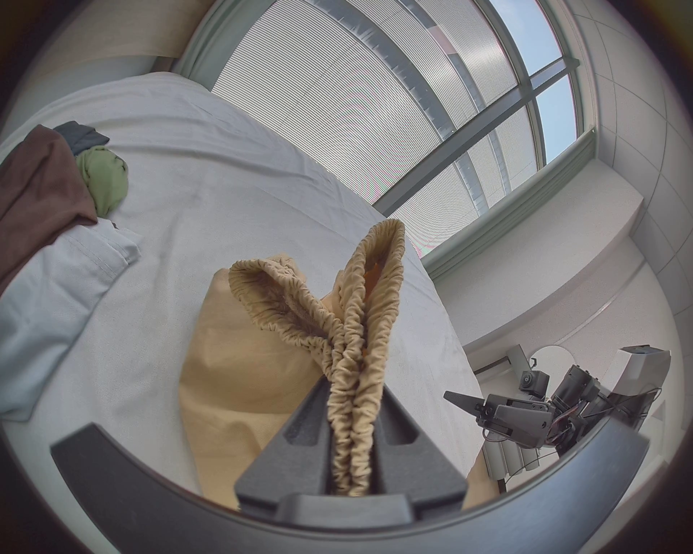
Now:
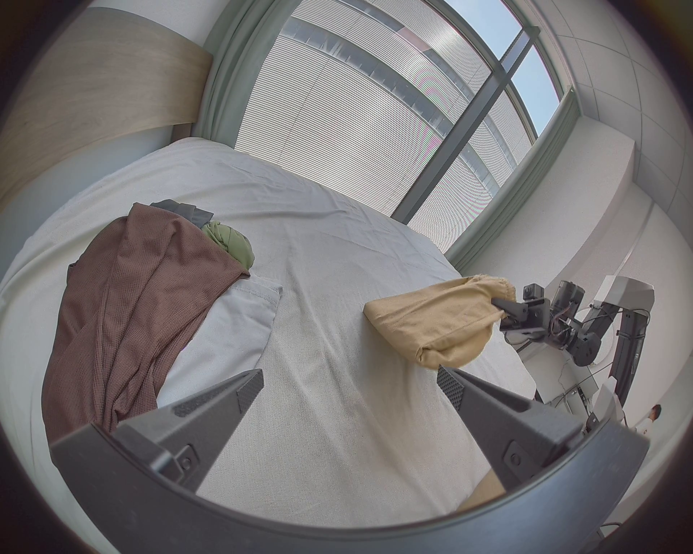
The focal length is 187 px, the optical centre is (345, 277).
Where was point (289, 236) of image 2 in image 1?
[205, 182]
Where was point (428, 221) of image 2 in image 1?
[408, 222]
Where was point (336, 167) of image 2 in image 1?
[322, 134]
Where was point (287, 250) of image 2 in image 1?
[188, 198]
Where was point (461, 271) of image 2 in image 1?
[435, 280]
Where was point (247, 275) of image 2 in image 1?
[91, 220]
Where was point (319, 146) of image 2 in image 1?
[307, 107]
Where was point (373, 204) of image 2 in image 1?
[356, 189]
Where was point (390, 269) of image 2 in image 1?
[345, 258]
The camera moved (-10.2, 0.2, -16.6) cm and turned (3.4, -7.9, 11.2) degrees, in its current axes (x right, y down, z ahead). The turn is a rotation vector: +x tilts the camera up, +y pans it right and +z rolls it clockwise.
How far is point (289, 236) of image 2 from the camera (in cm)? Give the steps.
In image 1: (205, 182)
Lens distortion: too large to triangulate
Estimated depth ≈ 49.4 cm
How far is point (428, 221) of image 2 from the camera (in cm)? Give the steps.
In image 1: (408, 222)
Lens distortion: small
Without the rotation = (408, 222) rotated by (-3.4, 7.9, -11.2) degrees = (425, 217)
Shift in y = 217 - 221 = -4 px, too small to triangulate
Estimated depth ≈ 157.5 cm
